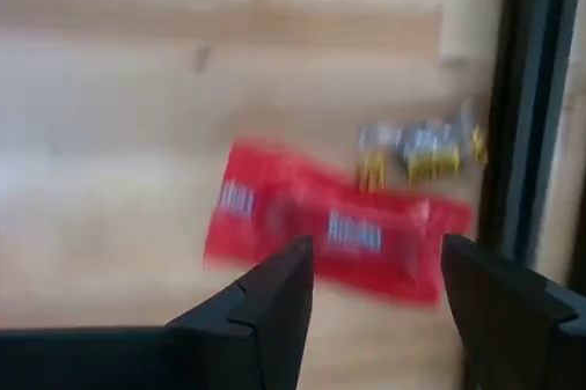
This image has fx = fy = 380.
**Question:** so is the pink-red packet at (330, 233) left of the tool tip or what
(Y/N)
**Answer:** Y

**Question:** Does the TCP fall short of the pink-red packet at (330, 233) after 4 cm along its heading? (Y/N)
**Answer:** Y

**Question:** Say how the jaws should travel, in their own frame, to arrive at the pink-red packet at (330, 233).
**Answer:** left by 1.8 cm, down by 2.3 cm, forward by 5.2 cm

